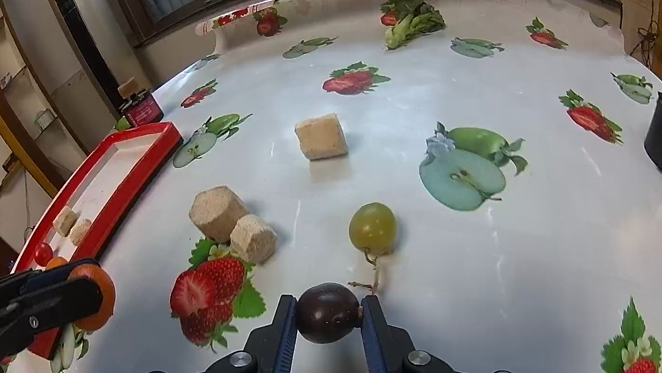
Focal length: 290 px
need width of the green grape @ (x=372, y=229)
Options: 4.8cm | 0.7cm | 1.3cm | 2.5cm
2.5cm
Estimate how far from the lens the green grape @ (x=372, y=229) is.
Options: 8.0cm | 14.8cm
14.8cm
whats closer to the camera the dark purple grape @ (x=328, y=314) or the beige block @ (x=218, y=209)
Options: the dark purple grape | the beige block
the dark purple grape
